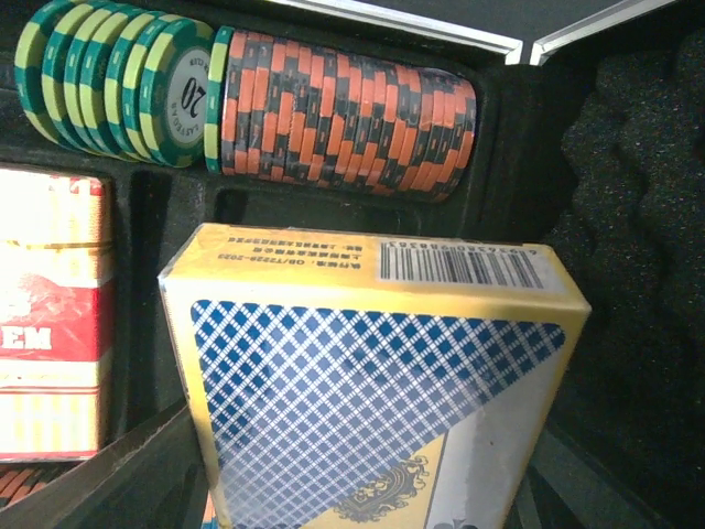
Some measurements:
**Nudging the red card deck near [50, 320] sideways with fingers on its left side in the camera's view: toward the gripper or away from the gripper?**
toward the gripper

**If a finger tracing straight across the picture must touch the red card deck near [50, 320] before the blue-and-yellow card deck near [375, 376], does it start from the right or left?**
left

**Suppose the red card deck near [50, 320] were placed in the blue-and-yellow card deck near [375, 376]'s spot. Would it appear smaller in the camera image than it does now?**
no

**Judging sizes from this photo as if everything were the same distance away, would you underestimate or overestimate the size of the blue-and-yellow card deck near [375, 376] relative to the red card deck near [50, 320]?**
overestimate

